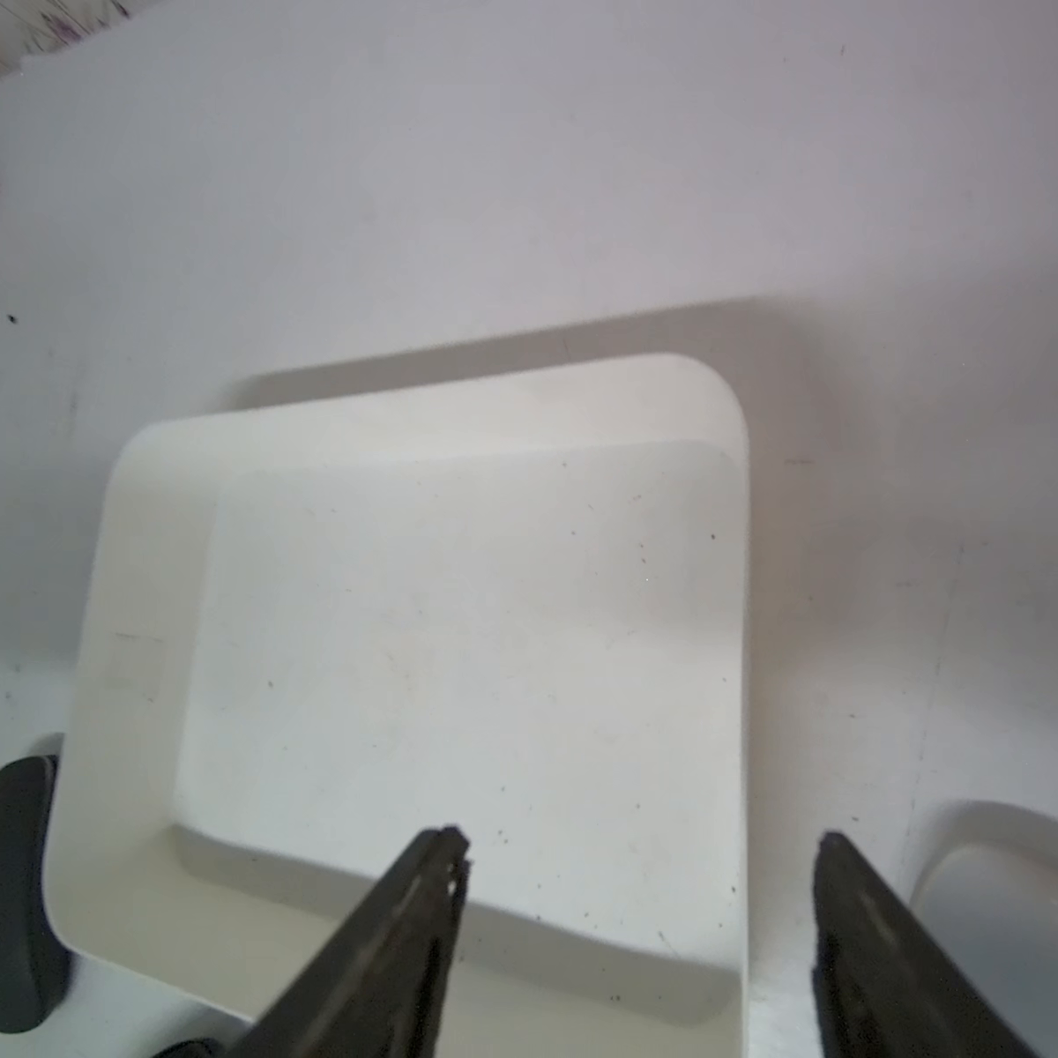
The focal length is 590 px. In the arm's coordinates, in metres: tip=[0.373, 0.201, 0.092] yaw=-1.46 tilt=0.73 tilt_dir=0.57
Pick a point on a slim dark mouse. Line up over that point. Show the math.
Slim dark mouse: at (16, 964)
Going straight down, the gripper lands at: (728, 763)
Error right in the picture ≈ -0.314 m
Error up in the picture ≈ -0.101 m
Picture right, in the arm's axes = (cos(yaw), sin(yaw)) = (cos(-1.46), sin(-1.46)) = (0.111, -0.994)
Picture up, in the arm's axes = (-sin(yaw), cos(yaw)) = (0.994, 0.111)
Move = error right · picture right + error up · picture up = -0.314 · (0.111, -0.994) + (-0.101) · (0.994, 0.111) = (-0.135, 0.301) m
Target = tip + move = (0.373, 0.201) + (-0.135, 0.301) = (0.238, 0.502) m
Length of the move = √((-0.135)² + 0.301²) = 0.330 m
Lined up before the move (within 0.02 m)? 0.330 ≥ 0.02, so no
